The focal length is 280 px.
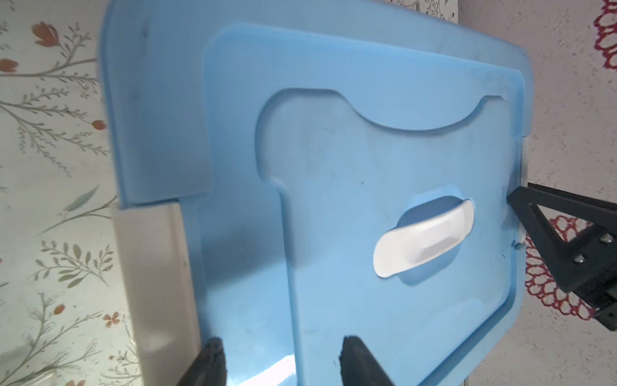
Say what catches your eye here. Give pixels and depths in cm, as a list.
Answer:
- blue lid (342,207): 13.1 cm

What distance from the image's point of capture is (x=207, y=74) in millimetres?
87

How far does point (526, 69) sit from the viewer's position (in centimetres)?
24.9

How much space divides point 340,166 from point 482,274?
18.2cm

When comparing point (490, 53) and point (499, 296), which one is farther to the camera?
point (499, 296)

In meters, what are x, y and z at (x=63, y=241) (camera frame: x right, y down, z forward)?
(-0.192, 0.036, 0.202)

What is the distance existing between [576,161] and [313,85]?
0.584m

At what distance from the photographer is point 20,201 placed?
18.4cm

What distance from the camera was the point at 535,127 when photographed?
20.91 inches

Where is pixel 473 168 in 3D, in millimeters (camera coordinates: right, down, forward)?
(119, -17, 212)

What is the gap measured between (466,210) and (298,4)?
0.563 ft

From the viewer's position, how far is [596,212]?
223mm

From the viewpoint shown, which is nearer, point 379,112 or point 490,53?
point 379,112

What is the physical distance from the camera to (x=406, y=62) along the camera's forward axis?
153 mm

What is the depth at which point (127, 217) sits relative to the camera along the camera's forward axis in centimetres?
7.6

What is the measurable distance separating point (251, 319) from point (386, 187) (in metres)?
0.091

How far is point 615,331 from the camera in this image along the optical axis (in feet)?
0.695

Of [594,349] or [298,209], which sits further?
[594,349]
